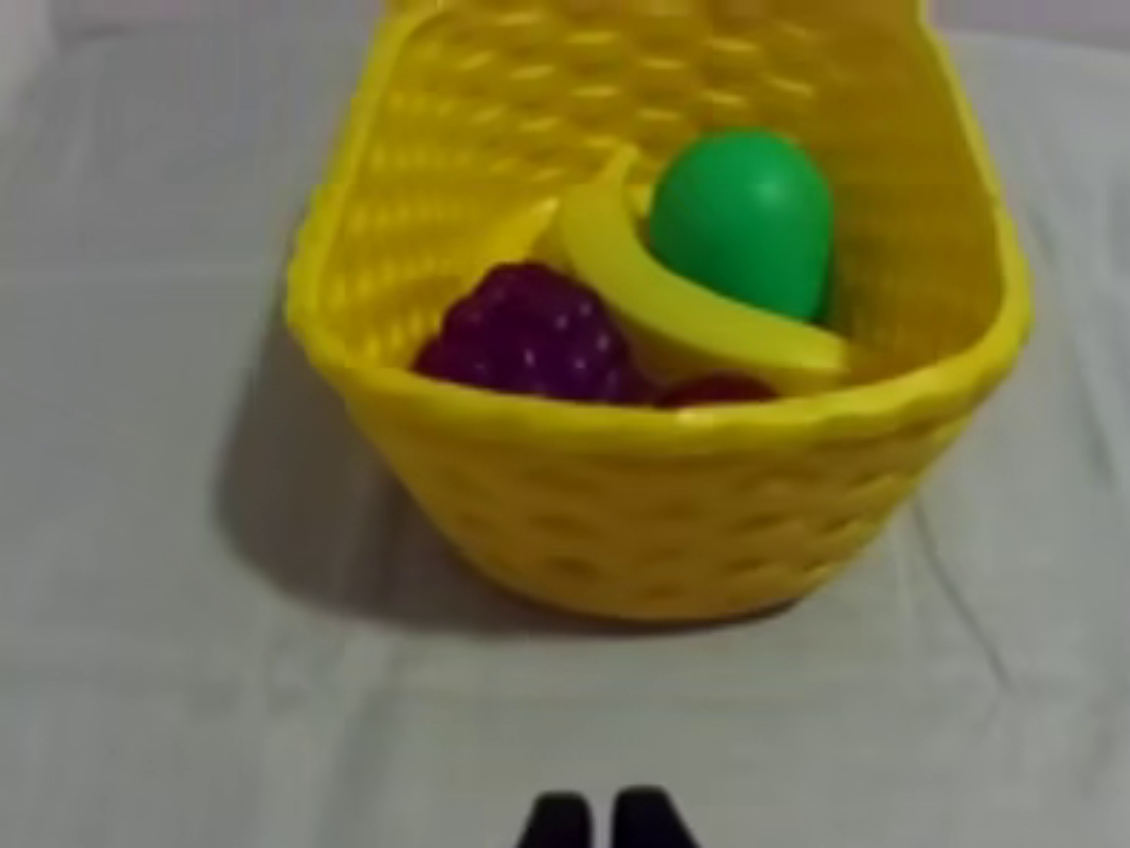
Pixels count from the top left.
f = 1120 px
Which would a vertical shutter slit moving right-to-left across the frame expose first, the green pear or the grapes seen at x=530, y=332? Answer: the green pear
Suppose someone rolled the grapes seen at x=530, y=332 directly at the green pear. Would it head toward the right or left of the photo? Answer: right
